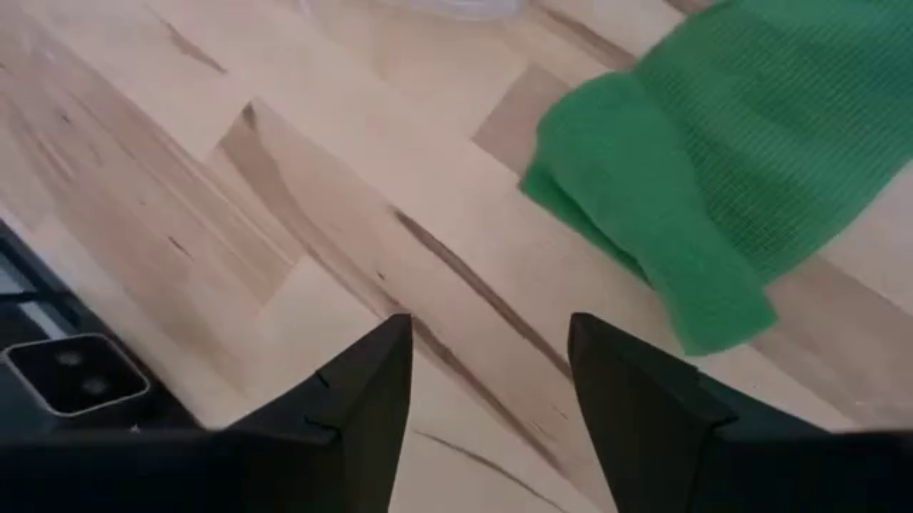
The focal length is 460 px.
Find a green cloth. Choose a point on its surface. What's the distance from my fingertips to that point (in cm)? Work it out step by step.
Where the fingertips would meet: at (500, 332), depth ≈ 10.9 cm
Green cloth: at (718, 154), depth ≈ 18.8 cm
Forward = object depth − fingertip depth = 18.8 − 10.9 = 7.9 cm
Right of the fingertips ≈ 9.7 cm
Down from the fingertips ≈ -5.9 cm
Distance = √(forward² + right² + down²) = √(7.9² + 9.7² + (-5.9)²) = 13.8 cm
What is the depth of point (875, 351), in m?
0.176
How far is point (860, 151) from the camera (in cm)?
17.8
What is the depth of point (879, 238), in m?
0.177
